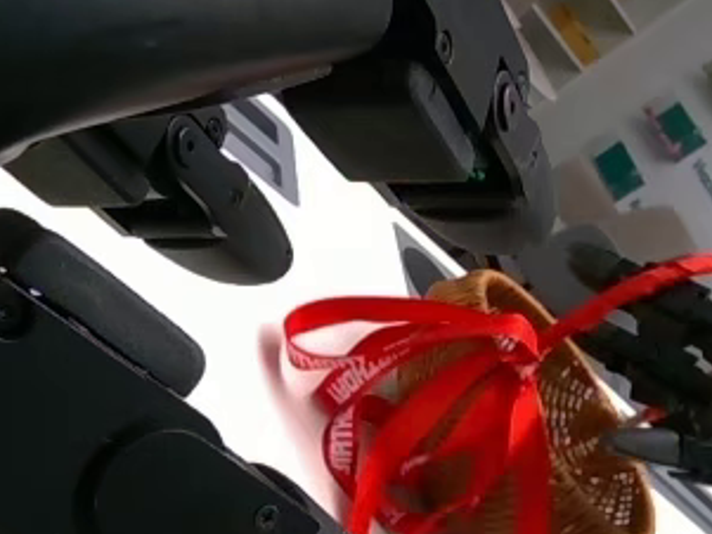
> distance camera the surface at (665, 81)
Give it in centimeters. A rough figure will do. Just the number.
380
> distance camera the surface at (694, 506)
Give it in centimeters. A rough figure will do. Just the number.
96
> distance camera the surface at (424, 431)
Give it in centimeters. A rough figure will do. Just the number.
45
